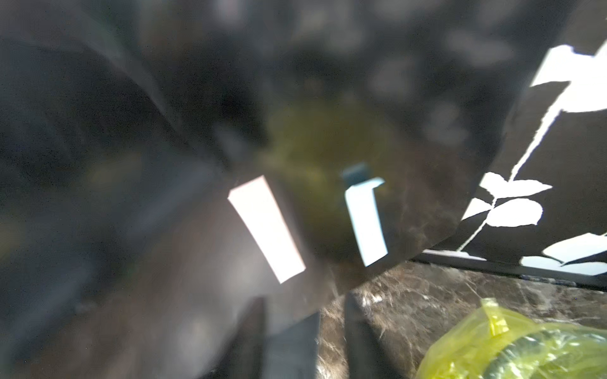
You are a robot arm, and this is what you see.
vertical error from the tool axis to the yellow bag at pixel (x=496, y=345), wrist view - Down by 10cm.
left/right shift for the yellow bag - Right by 16cm.
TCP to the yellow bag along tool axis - 4cm.
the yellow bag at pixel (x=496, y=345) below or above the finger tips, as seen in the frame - Below.
